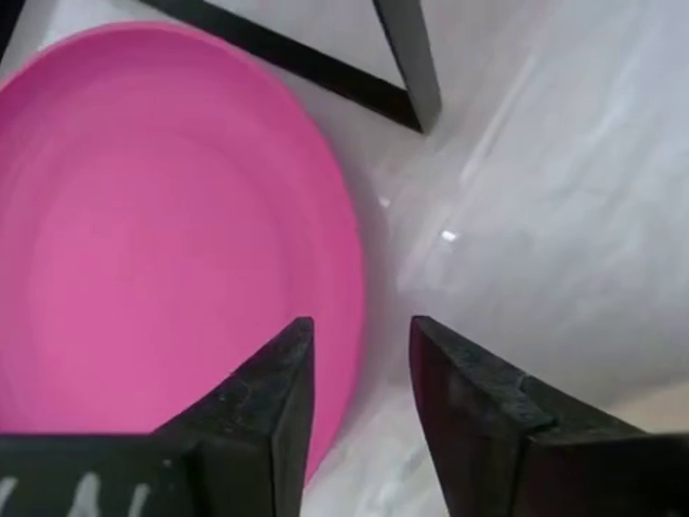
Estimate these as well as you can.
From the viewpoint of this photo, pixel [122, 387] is 19.0 cm away.
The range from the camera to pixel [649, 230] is 14.0 cm.
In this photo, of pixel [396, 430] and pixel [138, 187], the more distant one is pixel [138, 187].
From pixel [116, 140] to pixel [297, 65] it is 8.2 cm.
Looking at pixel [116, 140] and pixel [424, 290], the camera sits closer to pixel [424, 290].
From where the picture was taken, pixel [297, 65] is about 17.1 cm away.
